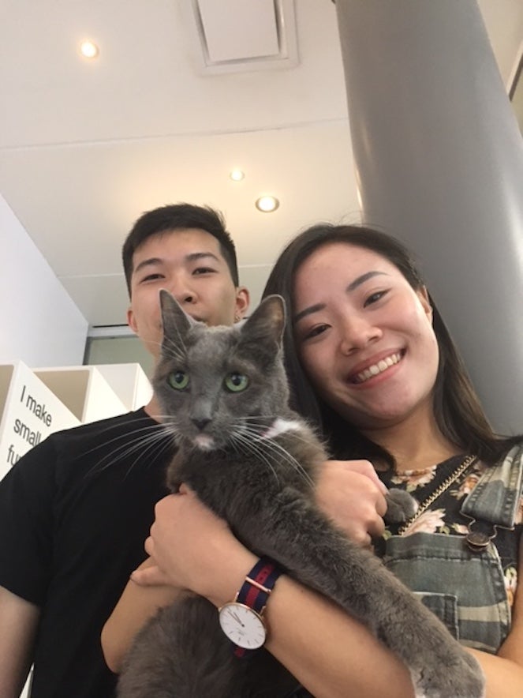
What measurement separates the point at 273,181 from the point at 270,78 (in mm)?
672

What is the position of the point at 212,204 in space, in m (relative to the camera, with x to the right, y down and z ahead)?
(-0.30, -0.88, 3.27)

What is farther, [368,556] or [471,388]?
[471,388]

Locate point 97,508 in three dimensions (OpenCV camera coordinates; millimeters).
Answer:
(-365, 353, 1195)

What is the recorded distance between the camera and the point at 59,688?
41.8 inches

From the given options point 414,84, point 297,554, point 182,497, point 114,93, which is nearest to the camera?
point 297,554

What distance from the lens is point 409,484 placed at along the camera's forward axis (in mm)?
1000

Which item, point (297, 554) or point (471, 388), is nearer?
point (297, 554)

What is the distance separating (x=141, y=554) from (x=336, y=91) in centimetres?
232

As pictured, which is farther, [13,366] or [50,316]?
[50,316]

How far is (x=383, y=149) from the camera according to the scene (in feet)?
5.01

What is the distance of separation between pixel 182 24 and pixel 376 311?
6.06 ft

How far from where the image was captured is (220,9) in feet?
7.20

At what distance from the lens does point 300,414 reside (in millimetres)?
1132

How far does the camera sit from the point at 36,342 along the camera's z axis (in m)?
3.54

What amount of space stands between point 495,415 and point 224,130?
2159 mm

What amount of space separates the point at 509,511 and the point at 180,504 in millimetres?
525

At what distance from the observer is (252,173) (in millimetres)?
3074

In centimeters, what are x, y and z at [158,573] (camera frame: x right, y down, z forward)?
(-17, 38, 90)

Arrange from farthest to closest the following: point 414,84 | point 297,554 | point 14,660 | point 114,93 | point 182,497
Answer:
point 114,93 > point 414,84 > point 14,660 > point 182,497 > point 297,554

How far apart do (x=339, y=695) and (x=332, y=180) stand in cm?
285

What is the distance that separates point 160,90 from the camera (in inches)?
101

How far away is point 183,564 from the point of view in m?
0.83
